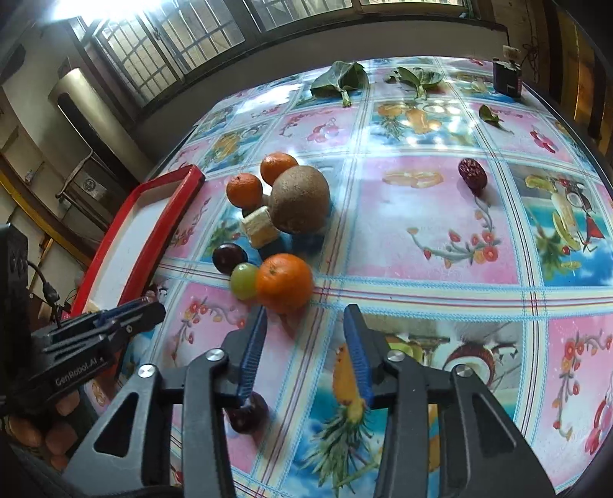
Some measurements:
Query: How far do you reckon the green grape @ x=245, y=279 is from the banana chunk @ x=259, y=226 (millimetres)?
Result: 43 mm
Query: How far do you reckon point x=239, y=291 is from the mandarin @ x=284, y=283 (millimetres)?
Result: 46 mm
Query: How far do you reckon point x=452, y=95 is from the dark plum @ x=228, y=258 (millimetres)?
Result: 369 mm
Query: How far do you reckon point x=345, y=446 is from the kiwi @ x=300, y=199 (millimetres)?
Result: 158 mm
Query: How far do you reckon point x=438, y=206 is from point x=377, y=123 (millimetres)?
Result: 148 mm
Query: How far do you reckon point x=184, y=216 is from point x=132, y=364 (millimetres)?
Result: 193 mm
